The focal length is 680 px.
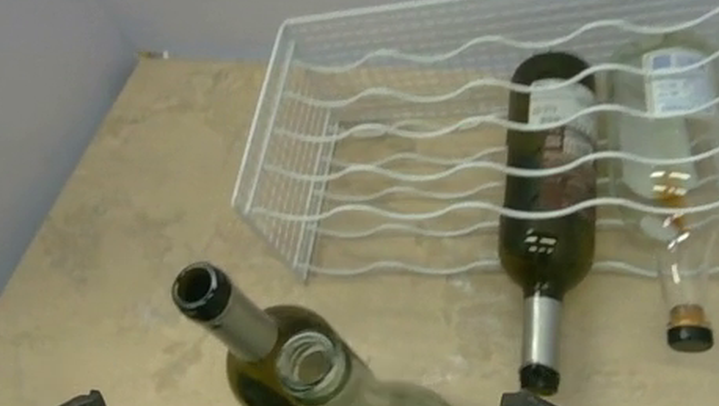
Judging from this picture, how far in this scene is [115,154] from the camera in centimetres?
85.2

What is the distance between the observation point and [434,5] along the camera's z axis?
587 millimetres

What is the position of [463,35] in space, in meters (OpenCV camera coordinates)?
(0.089, -0.145, 0.605)

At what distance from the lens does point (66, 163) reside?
88.4cm

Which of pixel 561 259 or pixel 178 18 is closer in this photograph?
pixel 561 259

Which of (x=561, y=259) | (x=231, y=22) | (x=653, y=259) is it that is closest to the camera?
(x=561, y=259)

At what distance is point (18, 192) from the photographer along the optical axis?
0.82 meters

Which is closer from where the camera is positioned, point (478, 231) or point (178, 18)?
point (478, 231)

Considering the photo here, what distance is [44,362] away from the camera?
705 mm

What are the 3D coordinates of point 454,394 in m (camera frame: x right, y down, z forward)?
(0.077, 0.157, 0.556)

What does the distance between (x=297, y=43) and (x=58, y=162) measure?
417 millimetres

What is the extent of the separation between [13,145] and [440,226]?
0.54 meters

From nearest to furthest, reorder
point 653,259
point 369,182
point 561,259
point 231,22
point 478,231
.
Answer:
1. point 561,259
2. point 653,259
3. point 478,231
4. point 369,182
5. point 231,22

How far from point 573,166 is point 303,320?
23.7 cm

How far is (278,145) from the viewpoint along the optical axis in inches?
24.18

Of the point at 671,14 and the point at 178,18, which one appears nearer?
the point at 671,14

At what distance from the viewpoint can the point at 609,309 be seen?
1.820 ft

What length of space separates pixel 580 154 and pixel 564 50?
0.10 meters

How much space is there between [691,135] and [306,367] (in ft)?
1.24

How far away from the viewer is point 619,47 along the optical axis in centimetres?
57.9

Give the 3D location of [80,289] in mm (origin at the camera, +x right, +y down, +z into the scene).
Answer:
(-316, 98, 747)

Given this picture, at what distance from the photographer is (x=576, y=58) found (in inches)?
23.62

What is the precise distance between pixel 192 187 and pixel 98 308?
171 millimetres
